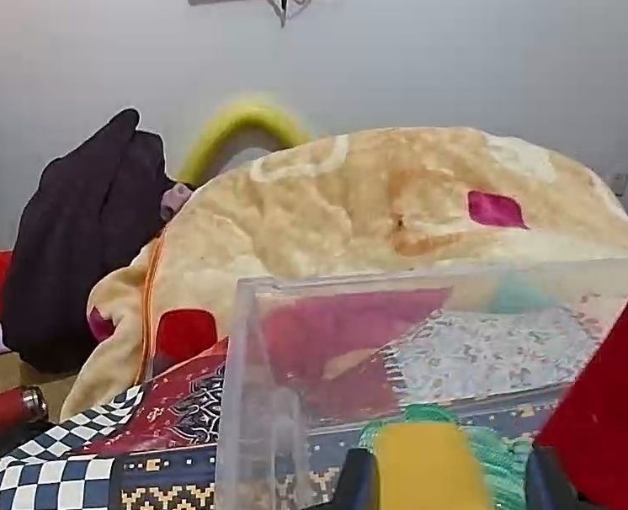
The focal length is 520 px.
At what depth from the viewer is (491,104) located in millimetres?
1488

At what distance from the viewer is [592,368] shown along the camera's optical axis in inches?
5.91

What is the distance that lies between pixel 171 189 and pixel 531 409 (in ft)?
2.44

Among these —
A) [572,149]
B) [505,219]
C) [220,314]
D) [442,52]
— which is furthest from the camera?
[572,149]

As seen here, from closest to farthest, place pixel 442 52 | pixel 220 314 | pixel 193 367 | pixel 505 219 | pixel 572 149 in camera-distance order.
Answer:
pixel 193 367 < pixel 220 314 < pixel 505 219 < pixel 442 52 < pixel 572 149

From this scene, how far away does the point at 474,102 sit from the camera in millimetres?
1483

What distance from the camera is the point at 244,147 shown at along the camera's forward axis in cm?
147.8

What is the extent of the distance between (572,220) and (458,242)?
0.22 metres

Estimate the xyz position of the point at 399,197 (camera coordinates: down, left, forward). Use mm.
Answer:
(-80, -116, 708)

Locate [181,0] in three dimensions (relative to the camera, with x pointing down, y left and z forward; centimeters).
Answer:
(-70.1, 40.5, 128.6)

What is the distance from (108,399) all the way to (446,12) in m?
1.33

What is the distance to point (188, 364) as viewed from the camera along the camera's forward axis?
39.3 cm

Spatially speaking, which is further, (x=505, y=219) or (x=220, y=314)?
(x=505, y=219)

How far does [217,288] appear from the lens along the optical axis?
0.59 meters

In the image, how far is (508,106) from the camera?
4.903 feet

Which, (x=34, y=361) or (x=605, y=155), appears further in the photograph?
(x=605, y=155)

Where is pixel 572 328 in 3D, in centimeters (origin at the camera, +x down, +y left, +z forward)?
(3.3, -12.0, 21.9)

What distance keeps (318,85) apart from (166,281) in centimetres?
97.6

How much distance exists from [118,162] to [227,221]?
24.2cm

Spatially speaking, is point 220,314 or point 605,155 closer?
point 220,314

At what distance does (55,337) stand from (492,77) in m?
1.35

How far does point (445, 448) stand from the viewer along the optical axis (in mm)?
143

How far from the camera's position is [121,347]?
517 millimetres
